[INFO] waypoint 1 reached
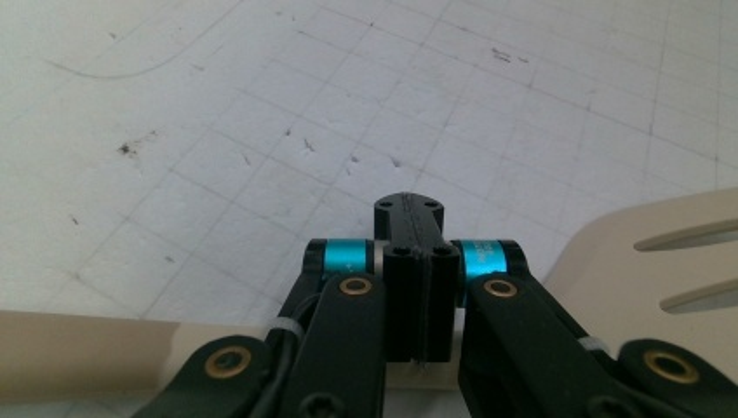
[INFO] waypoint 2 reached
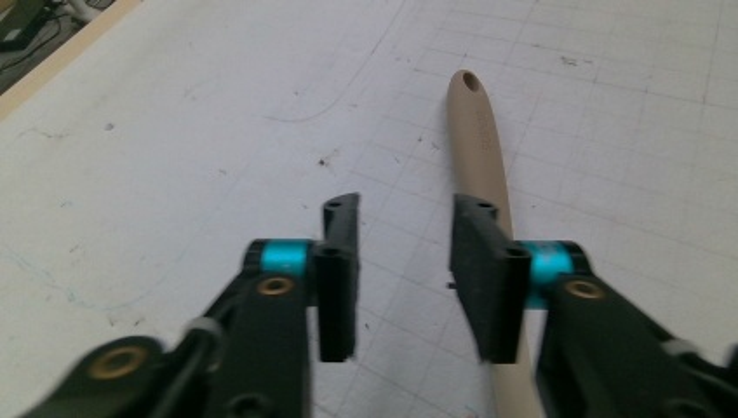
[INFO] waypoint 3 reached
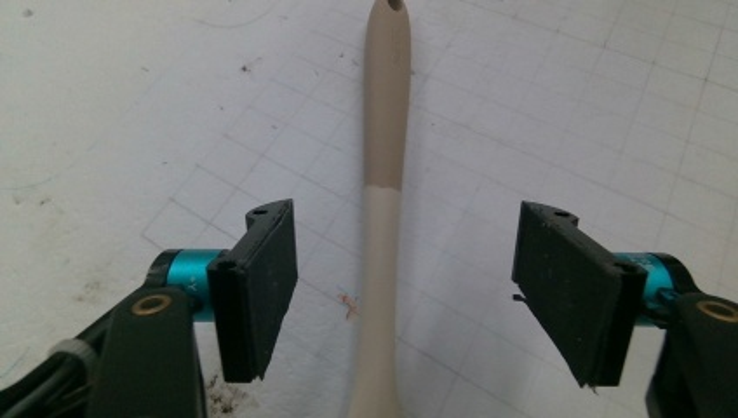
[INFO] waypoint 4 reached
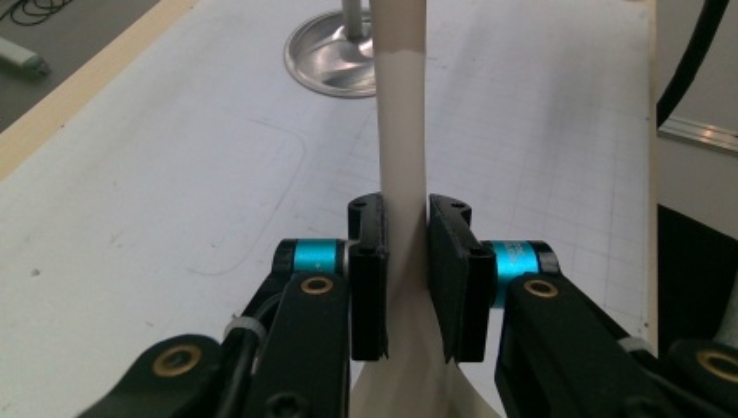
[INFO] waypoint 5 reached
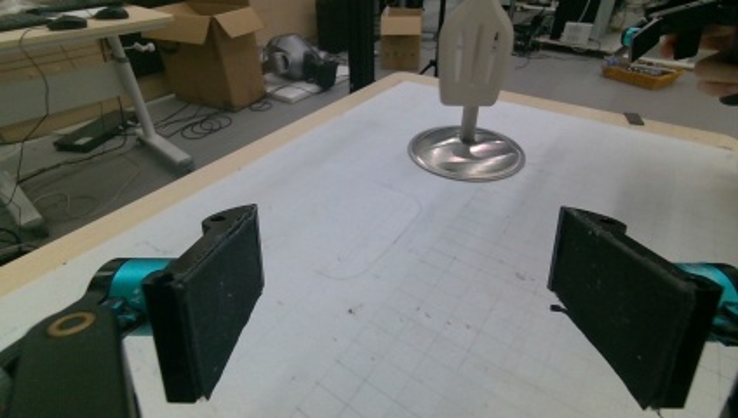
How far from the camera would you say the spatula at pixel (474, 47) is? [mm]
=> approximately 412mm
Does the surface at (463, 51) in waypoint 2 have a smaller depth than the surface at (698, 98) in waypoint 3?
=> no
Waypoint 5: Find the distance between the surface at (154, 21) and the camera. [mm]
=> approximately 1311mm
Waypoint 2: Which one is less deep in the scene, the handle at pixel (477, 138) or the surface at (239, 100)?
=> the handle at pixel (477, 138)
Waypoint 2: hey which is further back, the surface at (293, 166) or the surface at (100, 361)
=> the surface at (293, 166)
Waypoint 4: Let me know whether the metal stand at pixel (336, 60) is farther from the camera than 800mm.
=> no
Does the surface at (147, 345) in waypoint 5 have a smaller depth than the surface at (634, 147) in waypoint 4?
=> yes
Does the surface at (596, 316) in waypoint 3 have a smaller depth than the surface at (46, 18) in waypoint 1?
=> yes
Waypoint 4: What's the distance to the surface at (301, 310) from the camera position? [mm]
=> approximately 63mm
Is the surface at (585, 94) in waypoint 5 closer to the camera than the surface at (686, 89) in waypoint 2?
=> no
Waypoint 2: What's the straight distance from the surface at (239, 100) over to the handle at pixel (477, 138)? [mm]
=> approximately 149mm
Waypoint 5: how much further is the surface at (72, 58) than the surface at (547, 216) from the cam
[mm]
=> approximately 1369mm
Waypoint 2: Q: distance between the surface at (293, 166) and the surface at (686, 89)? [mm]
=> approximately 202mm
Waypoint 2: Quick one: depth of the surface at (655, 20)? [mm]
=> approximately 212mm
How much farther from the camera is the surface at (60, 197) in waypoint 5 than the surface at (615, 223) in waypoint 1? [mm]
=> 1442mm
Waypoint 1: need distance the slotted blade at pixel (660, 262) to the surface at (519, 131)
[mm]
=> approximately 62mm
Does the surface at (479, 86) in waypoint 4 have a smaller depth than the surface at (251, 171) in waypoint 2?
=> no
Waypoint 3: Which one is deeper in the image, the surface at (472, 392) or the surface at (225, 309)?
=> the surface at (472, 392)
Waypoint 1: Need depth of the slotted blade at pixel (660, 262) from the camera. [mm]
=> approximately 100mm
